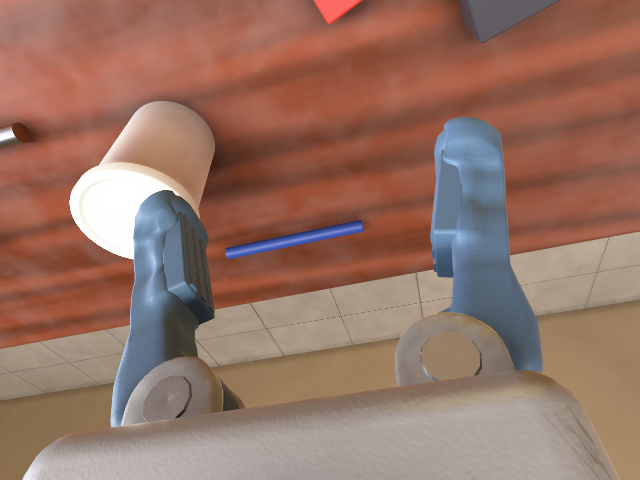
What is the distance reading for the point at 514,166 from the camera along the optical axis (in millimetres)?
349

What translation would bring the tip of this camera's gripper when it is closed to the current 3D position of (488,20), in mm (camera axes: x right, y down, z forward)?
(102, -112, 113)

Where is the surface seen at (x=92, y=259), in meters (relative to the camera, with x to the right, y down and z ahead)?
(-0.239, 0.020, 0.420)

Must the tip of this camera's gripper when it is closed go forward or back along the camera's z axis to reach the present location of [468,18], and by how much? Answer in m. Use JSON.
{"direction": "forward", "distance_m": 0.125}

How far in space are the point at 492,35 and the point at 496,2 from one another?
18 mm

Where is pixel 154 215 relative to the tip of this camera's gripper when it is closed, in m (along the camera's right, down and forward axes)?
(-0.044, 0.010, -0.010)

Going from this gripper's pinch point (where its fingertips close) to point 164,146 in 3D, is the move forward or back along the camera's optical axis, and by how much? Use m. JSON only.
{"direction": "forward", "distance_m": 0.138}

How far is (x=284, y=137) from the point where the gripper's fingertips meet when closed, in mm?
215

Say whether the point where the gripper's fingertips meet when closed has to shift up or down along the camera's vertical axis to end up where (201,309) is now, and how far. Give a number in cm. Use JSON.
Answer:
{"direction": "down", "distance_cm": 3.5}

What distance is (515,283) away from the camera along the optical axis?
0.237ft

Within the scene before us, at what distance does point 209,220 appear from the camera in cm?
38.6

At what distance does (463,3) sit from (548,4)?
1.84 inches

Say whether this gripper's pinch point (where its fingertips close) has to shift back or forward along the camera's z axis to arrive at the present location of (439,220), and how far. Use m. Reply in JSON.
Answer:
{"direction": "back", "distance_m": 0.035}

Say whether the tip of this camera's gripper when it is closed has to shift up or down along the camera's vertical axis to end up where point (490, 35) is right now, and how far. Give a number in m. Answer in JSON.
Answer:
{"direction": "up", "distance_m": 0.106}

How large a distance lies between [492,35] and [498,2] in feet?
0.058

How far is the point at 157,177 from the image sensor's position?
0.233 meters

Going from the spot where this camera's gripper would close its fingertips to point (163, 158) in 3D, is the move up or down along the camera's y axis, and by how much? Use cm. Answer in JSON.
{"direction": "up", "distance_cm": 3.4}

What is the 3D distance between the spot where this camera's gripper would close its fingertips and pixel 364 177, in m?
0.239

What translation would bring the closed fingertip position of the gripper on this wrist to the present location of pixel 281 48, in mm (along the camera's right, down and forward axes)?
(-24, -115, 155)

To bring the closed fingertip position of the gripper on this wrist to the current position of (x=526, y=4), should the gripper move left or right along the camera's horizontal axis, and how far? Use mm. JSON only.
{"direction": "right", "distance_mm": 121}
